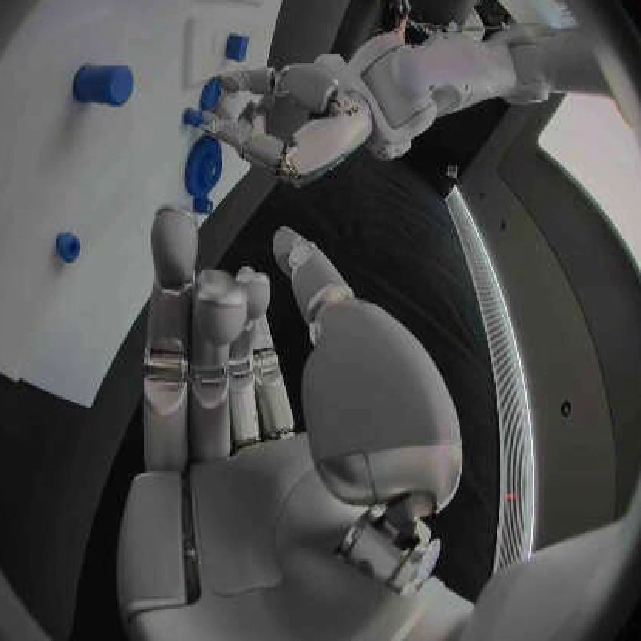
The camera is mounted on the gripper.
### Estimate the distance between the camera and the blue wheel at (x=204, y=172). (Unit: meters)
0.20

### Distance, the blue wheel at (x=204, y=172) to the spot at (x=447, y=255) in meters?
1.90

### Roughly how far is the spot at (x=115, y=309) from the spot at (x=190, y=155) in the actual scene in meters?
0.16

